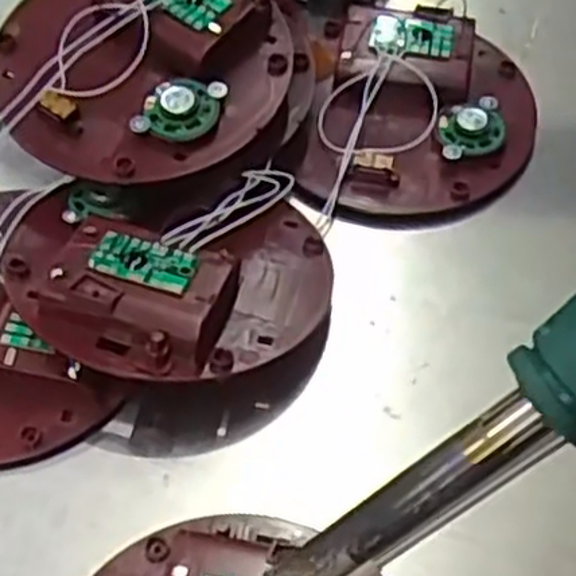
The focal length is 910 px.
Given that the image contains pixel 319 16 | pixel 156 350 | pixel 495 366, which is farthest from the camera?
pixel 319 16

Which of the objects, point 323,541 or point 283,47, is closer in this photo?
point 323,541

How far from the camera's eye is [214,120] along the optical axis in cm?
35.6

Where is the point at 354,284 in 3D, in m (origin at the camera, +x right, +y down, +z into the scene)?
(0.027, -0.001, 0.368)

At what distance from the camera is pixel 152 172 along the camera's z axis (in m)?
0.350

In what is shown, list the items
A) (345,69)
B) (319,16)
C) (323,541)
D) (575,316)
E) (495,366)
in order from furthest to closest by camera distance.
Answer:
(319,16)
(345,69)
(495,366)
(323,541)
(575,316)

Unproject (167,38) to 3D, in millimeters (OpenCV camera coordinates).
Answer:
(-49, -101, 369)

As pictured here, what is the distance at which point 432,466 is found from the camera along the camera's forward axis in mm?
215

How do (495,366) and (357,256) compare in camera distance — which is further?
(357,256)

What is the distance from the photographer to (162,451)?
36.0cm

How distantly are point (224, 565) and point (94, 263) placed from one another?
11.0cm

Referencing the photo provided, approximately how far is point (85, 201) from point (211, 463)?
114 mm

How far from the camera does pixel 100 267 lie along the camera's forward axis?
12.28 inches

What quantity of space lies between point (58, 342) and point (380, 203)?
149 mm

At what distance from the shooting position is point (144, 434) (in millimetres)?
363

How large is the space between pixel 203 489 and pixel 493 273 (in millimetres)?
144

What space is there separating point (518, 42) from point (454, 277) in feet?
0.492

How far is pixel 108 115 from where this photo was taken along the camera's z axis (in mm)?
363

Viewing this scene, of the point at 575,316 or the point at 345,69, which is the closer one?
the point at 575,316

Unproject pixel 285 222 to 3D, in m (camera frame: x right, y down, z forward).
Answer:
(-0.001, -0.027, 0.375)

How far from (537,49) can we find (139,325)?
25.8cm

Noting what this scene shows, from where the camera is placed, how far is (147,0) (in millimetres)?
367

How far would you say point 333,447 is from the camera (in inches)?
13.49
